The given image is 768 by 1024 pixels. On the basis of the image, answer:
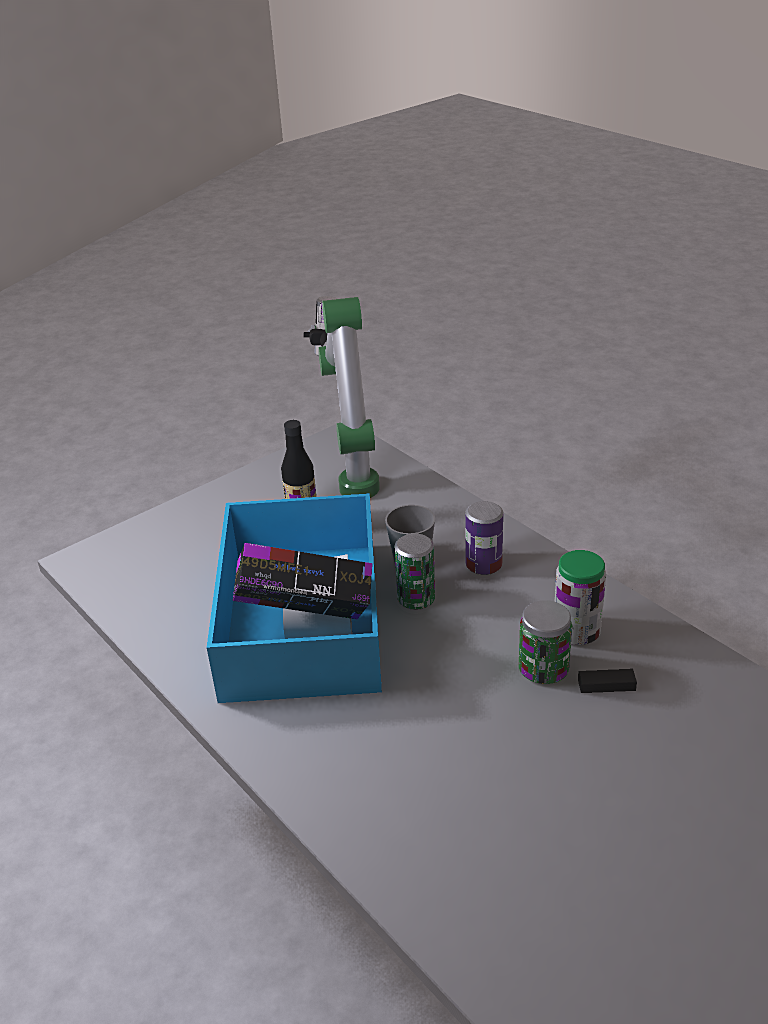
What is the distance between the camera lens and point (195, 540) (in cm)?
201.7

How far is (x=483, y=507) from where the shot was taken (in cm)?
185.1

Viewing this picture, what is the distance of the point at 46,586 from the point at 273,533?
1.453 meters

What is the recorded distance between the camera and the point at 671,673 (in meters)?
1.671

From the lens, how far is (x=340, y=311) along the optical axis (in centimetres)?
196.7

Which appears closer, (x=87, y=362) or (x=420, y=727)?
(x=420, y=727)

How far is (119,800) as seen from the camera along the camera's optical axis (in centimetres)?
247.6

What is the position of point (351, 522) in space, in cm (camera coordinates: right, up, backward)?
(-6.0, -1.9, -193.3)

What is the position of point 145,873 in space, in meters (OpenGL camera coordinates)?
(-0.522, -0.792, -2.309)

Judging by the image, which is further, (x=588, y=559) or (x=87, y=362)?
(x=87, y=362)

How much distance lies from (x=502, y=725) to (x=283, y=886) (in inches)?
35.91

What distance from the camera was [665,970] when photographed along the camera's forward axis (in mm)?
1270

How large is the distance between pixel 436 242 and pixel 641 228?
3.327ft

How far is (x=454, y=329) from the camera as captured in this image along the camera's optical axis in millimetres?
4393

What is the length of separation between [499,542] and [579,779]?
0.485 metres

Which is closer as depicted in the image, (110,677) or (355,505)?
(355,505)

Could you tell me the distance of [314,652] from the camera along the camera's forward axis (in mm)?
1611
